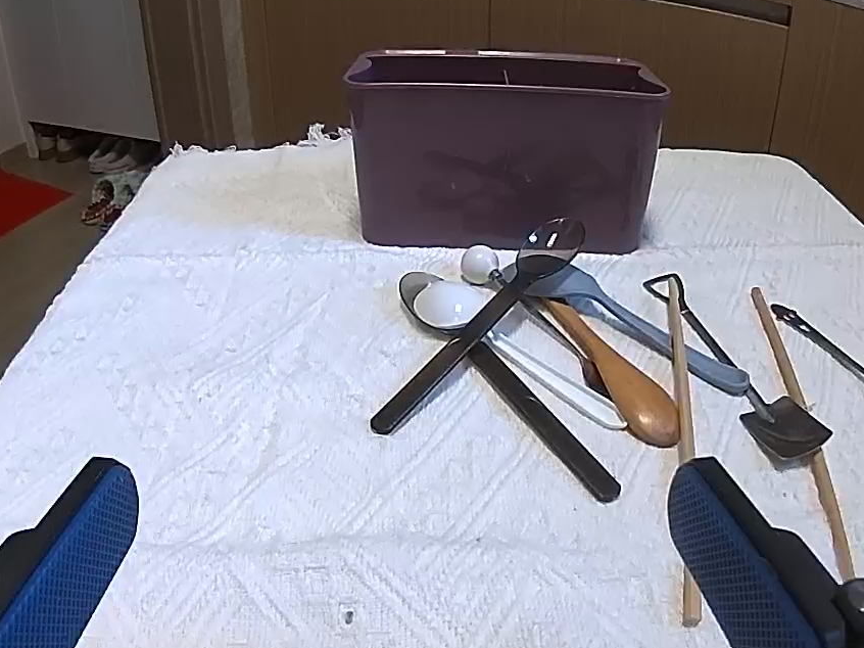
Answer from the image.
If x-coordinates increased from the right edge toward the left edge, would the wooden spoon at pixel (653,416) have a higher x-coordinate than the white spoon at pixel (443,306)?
No.
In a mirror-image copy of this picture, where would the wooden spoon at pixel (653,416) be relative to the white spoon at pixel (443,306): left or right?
Left.
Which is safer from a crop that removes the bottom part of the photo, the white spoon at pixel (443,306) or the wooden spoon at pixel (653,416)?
The white spoon.
